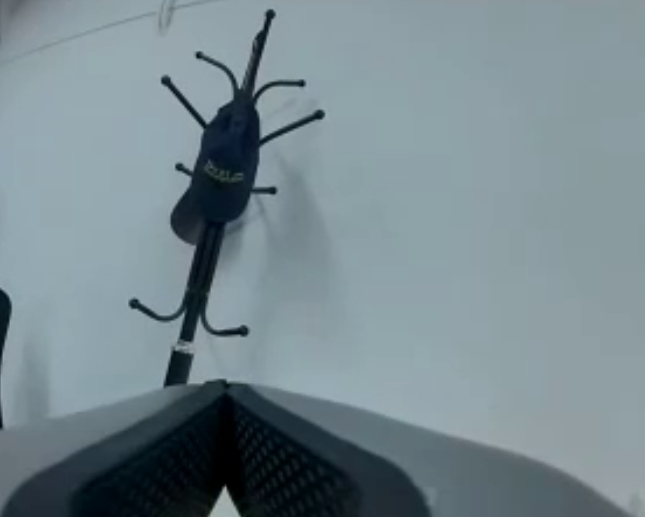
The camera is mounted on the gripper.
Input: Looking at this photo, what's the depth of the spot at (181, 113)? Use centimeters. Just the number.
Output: 99.5
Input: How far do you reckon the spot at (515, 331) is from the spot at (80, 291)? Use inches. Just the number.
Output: 47.4
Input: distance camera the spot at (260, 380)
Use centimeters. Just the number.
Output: 82.5
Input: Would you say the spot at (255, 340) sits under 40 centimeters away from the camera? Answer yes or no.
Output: no
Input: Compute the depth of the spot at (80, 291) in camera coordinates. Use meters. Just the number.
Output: 0.979
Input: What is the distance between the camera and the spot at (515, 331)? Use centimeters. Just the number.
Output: 73.1
